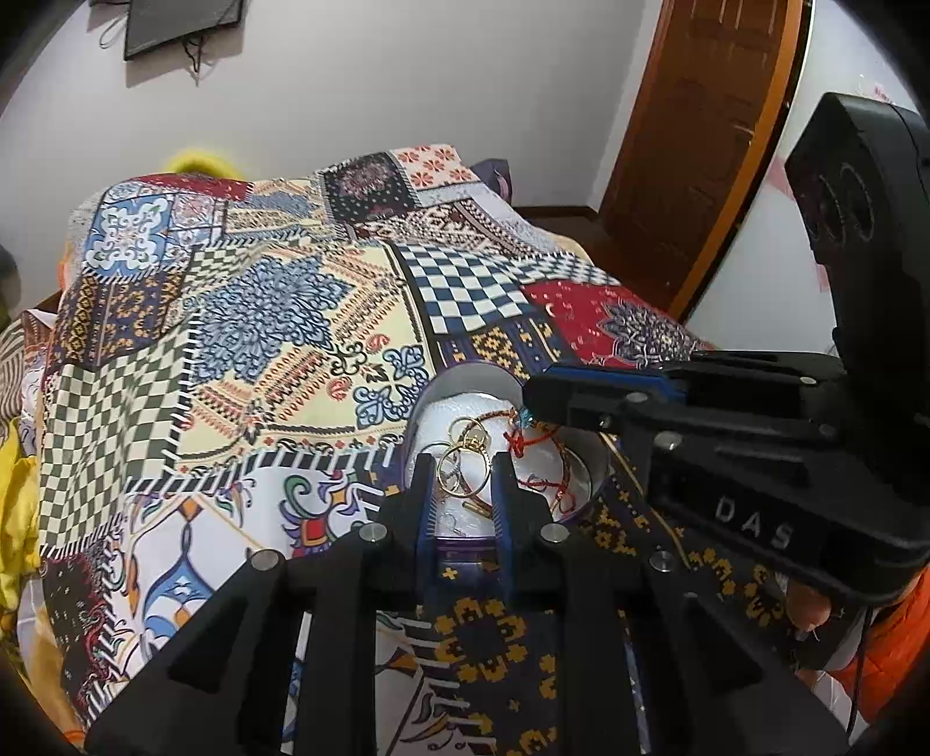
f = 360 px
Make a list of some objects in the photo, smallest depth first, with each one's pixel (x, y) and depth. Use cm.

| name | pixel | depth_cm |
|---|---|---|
| red string bracelet | [517, 444] | 16.8 |
| purple plastic container | [490, 379] | 18.9 |

